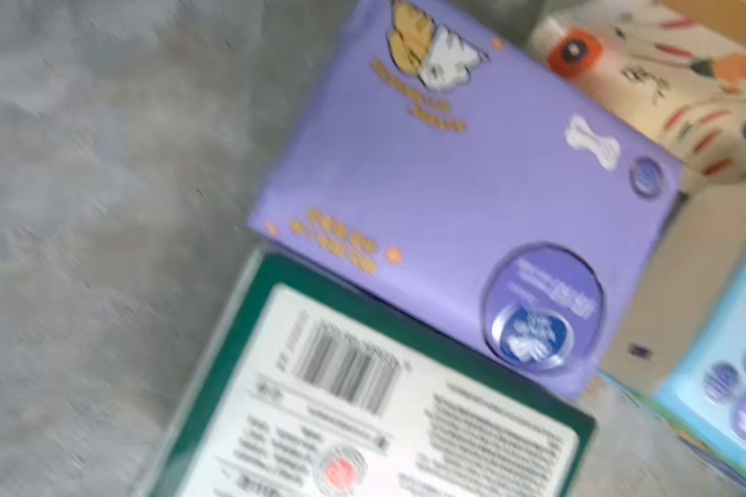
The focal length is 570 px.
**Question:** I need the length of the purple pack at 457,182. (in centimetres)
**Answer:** about 13.2 cm

